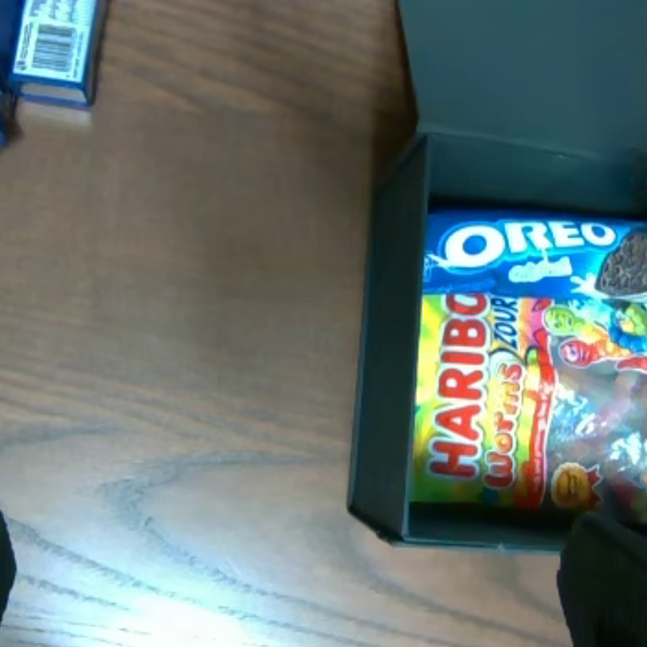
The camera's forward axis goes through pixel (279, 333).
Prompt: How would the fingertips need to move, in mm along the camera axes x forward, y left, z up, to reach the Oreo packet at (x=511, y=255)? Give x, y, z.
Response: (207, -118, 73)

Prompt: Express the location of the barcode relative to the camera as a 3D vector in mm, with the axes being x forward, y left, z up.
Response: (311, 117, 154)

